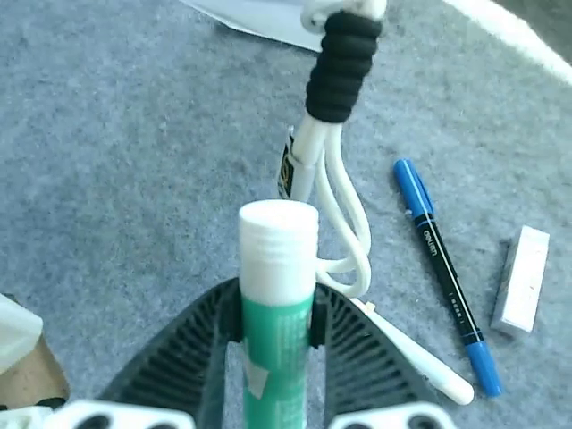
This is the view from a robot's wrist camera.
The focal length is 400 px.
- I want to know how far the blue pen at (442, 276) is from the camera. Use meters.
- Roughly 0.222 meters from the viewpoint.
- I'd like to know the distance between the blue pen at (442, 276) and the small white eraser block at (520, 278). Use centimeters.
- ~3.9 centimeters
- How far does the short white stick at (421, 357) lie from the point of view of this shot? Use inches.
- Its depth is about 7.9 inches.
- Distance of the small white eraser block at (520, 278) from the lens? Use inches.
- Around 8.4 inches.
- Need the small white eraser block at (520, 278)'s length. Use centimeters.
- It's 6.1 centimeters long.
